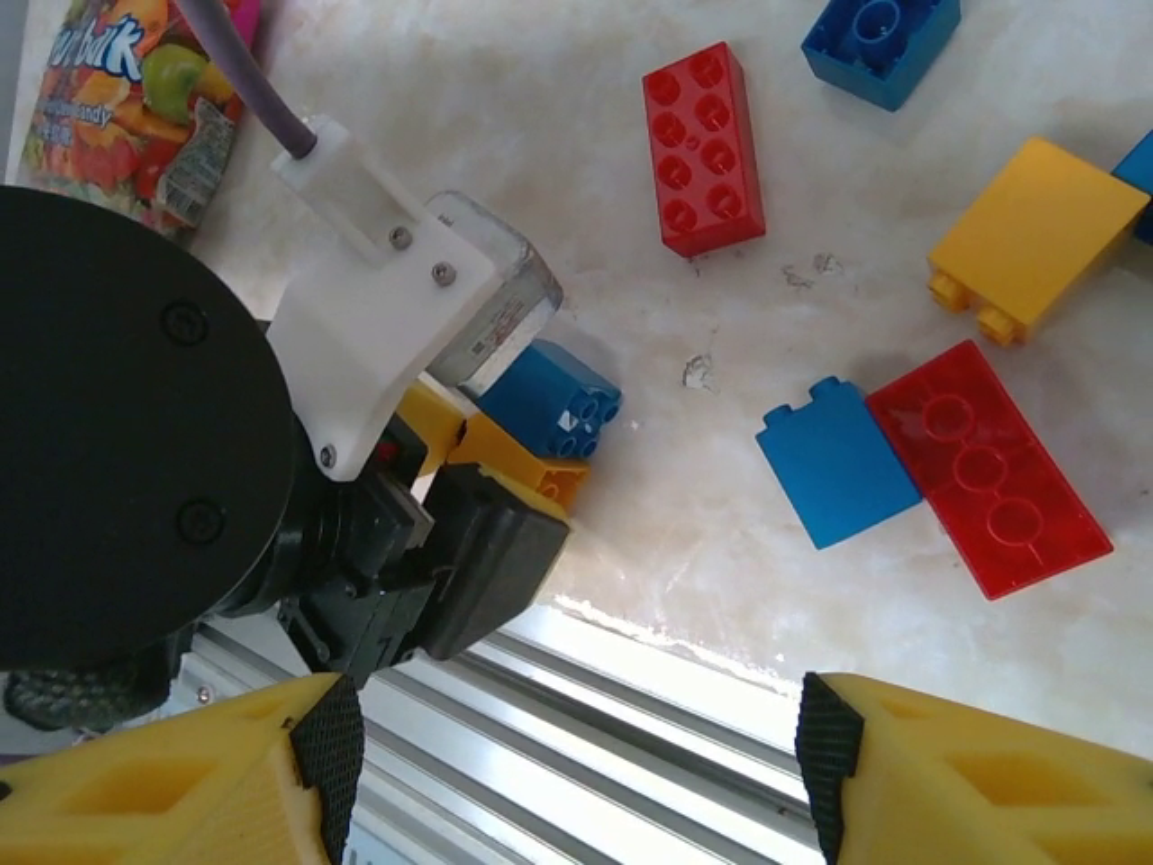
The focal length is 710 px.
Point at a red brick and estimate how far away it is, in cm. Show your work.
Position in the image: (703, 146)
Edge pixels: (687, 56), (717, 248)
Span in the image = sqrt((717 - 687)^2 + (248 - 56)^2) = 194 px
Physical span ≈ 6.6 cm
Depth = focal length * physical span / span in the image = 710 * 6.6 / 194 = 24.2 cm
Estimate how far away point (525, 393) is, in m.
0.257
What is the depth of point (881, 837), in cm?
7.0
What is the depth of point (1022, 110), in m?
0.207
